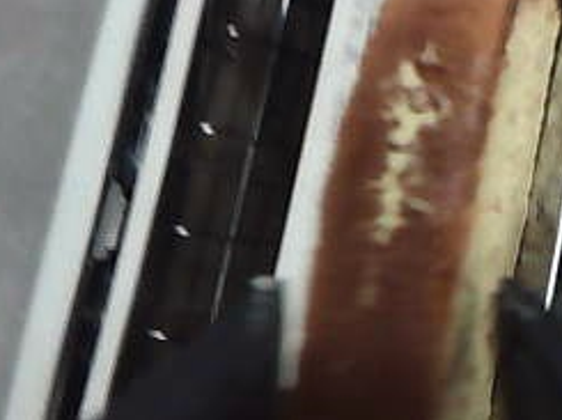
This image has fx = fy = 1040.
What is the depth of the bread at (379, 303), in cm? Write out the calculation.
Physical span ≈ 2.1 cm
Endpoints: (310, 290), (491, 324)
Apparent span = √((491 − 310)² + (324 − 290)²) = 184 px
Distance = focal length × physical span / apparent span = 1040 × 2.1 / 184 = 11.9 cm
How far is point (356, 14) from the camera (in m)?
0.230
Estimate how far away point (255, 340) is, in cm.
11.3
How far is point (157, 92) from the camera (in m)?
0.257
